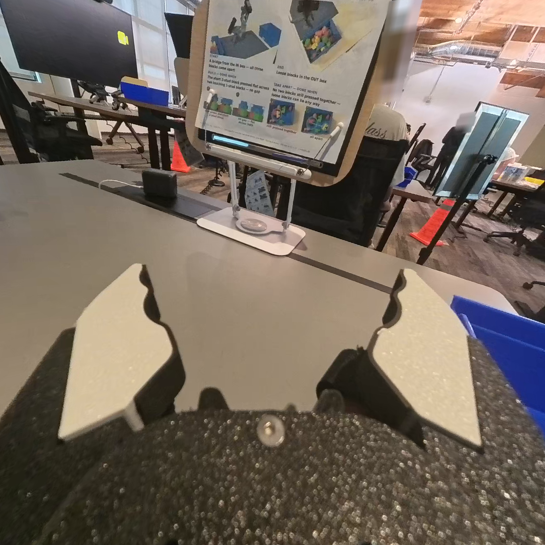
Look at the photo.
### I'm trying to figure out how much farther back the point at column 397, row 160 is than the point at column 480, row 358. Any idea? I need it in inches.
32.2

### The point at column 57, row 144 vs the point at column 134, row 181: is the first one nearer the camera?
No.

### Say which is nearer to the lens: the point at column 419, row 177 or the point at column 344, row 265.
point at column 344, row 265

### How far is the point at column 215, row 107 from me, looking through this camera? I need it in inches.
16.6

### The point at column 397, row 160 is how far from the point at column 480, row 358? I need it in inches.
40.6

